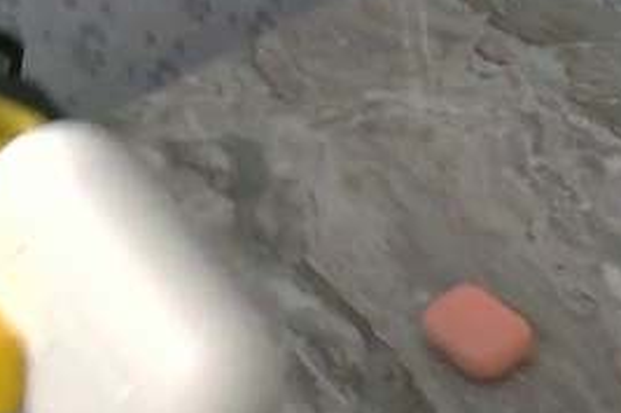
Input: I'm curious, is the orange-red case at x=477, y=332 wider than 3.8 cm?
Output: Yes
Input: Horizontally speaking, does the held case at x=108, y=316 need to move left or right to be in the middle of the image?
Output: Right
Input: Which side of the image would the orange-red case at x=477, y=332 move toward on its way to the held case at x=108, y=316, the left or the right?
Output: Left
Input: Depth check: is the orange-red case at x=477, y=332 closer to or farther from the camera than the held case at x=108, y=316 is? Answer closer or farther.
Output: Farther
